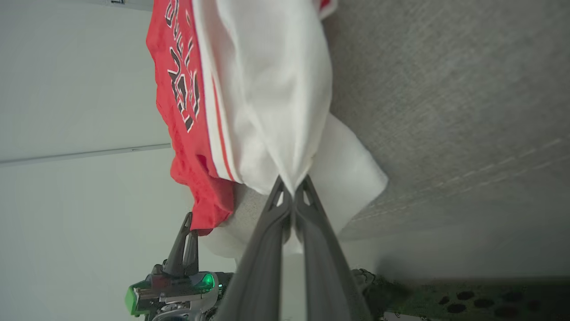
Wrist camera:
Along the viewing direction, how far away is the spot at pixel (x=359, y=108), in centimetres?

~10.6 cm

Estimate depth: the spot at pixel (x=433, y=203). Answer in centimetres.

~10.5 cm

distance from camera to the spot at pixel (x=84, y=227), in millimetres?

~965 mm

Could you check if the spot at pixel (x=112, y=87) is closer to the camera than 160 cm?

yes

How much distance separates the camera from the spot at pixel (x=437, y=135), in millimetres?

~89 mm

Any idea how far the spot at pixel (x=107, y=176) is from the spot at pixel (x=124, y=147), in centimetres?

~16.6 cm

